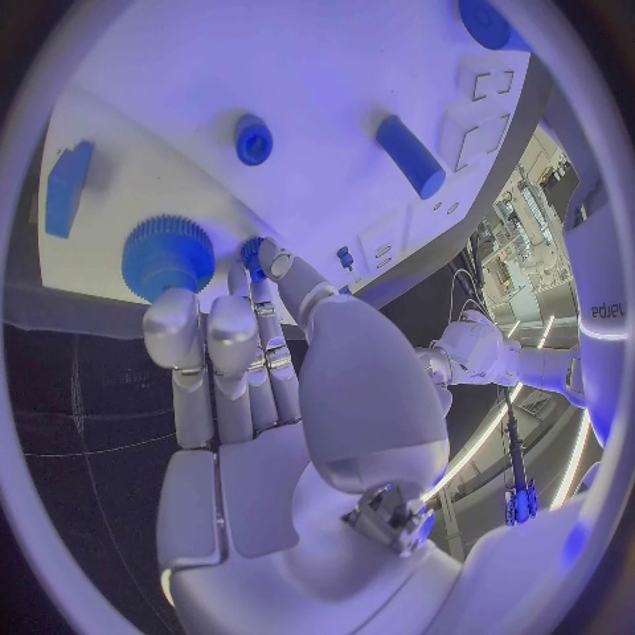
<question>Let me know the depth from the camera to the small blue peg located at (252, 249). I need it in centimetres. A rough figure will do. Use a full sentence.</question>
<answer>The z-distance from the camera to the small blue peg located at (252, 249) is 12 cm.</answer>
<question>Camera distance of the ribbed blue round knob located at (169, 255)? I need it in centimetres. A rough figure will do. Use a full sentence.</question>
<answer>From the lens, the ribbed blue round knob located at (169, 255) is about 8 cm away.</answer>
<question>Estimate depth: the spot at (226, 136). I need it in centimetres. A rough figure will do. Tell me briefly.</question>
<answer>The spot at (226, 136) is at a depth of 5 cm.</answer>
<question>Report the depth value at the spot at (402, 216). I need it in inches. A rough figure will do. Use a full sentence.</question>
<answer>From where the picture was taken, the spot at (402, 216) is about 7 in away.</answer>
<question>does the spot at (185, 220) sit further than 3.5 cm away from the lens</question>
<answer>yes</answer>
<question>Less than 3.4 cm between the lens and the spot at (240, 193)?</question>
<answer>no</answer>
